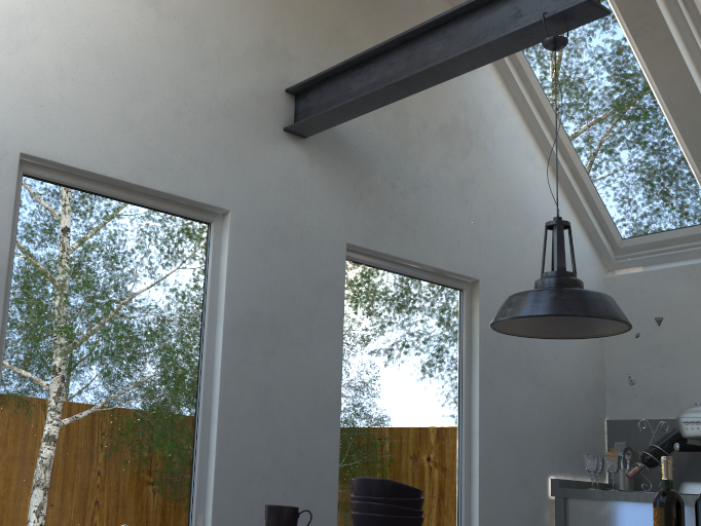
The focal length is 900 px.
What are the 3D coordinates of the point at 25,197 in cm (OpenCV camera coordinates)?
(-125, -26, 336)

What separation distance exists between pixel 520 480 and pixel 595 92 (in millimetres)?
2206

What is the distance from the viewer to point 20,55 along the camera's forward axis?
3342 millimetres

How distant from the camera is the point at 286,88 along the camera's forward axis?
4.27 meters

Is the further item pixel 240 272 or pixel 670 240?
pixel 670 240

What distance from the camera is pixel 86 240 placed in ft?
11.5

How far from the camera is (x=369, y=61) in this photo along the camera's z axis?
3.95 m

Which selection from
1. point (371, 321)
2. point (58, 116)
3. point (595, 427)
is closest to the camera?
point (58, 116)

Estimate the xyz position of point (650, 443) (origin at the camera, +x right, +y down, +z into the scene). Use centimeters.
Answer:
(160, 99, 512)

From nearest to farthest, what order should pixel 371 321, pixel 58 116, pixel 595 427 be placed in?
pixel 58 116 → pixel 371 321 → pixel 595 427

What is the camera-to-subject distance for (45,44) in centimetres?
343

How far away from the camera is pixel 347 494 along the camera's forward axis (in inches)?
167

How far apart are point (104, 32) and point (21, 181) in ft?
2.45

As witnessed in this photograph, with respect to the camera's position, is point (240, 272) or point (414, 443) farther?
point (414, 443)

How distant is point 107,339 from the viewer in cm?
351

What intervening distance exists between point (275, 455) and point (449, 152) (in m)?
2.03

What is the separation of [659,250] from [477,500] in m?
1.98

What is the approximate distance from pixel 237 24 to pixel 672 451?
3166 millimetres

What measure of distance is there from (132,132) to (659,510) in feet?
7.77

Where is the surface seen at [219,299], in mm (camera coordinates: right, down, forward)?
(-571, 158, 3859)

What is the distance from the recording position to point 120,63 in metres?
3.65

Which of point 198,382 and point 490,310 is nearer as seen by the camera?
point 198,382

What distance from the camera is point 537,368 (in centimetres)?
526
